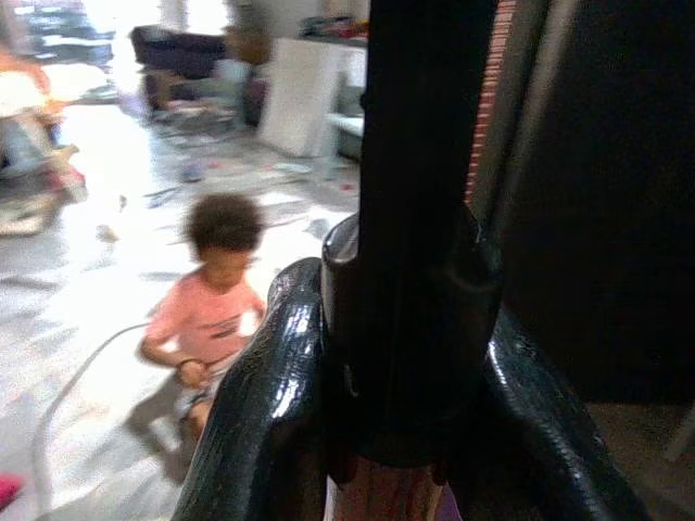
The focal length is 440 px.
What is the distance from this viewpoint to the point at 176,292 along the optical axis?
1079mm

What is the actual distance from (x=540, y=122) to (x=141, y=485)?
115.0 centimetres

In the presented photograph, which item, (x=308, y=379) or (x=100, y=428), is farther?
(x=100, y=428)

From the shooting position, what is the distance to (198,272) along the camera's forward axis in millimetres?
1075

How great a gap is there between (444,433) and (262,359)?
0.028m

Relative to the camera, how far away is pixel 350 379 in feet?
0.198

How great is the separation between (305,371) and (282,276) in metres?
0.026

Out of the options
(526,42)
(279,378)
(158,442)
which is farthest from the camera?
(158,442)

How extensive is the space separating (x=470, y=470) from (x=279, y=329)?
35mm

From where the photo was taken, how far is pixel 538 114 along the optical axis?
3.037ft

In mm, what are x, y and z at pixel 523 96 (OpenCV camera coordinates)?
(354, -335, 910)

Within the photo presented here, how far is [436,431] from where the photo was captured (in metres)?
0.062

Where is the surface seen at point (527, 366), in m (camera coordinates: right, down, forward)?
(0.024, 0.015, 0.061)

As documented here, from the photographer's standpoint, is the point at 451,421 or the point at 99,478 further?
the point at 99,478

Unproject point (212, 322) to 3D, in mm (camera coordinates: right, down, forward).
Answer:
(-343, 158, 1090)

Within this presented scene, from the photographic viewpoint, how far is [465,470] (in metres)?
0.066

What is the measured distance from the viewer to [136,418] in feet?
3.600

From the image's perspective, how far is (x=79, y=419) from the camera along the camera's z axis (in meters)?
1.077

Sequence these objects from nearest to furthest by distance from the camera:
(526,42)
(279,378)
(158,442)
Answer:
1. (279,378)
2. (526,42)
3. (158,442)

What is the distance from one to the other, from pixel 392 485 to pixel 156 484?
3.548 ft

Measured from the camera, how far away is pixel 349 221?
62 mm

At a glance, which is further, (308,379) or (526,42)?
(526,42)
